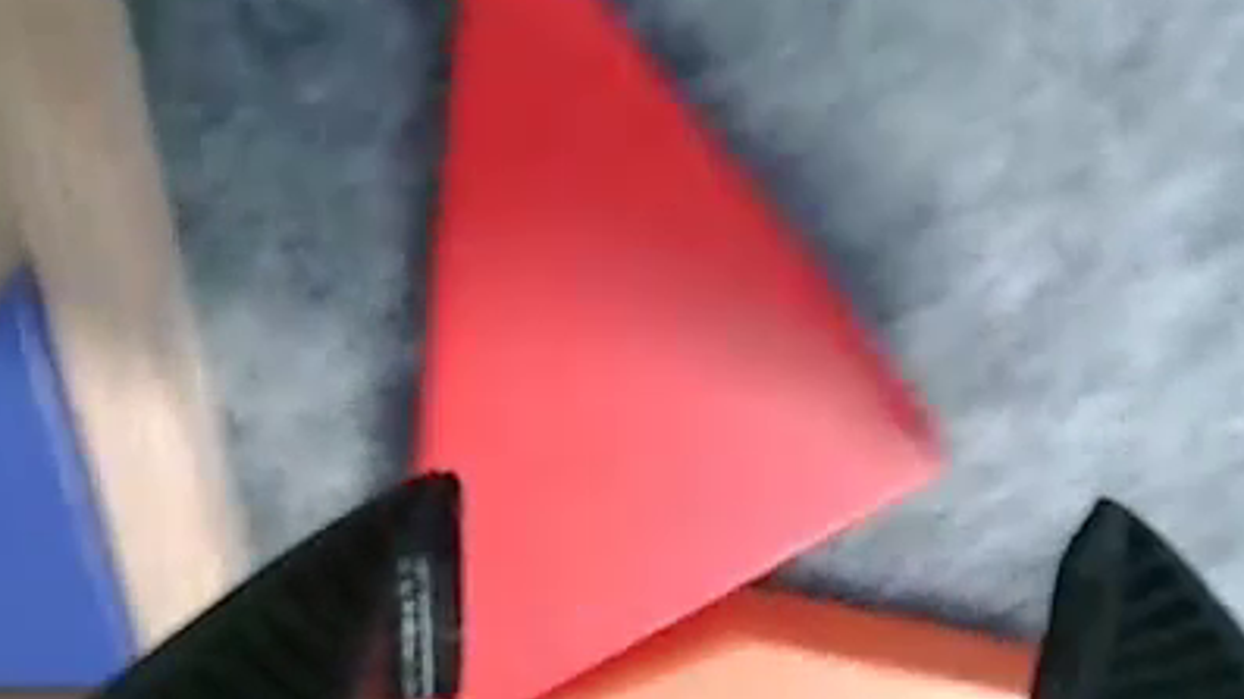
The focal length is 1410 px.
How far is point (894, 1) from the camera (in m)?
0.118
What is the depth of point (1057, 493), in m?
0.142
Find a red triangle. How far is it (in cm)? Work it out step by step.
Position in the image: (662, 409)
Opposite edges: (429, 314), (858, 331)
Size in pixels = √((858 − 429)² + (331 − 314)²) = 429 px
True size ≈ 3.9 cm
Distance from the camera = focal length × true size / size in pixels = 1410 × 3.9 / 429 = 12.8 cm
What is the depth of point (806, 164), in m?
0.126
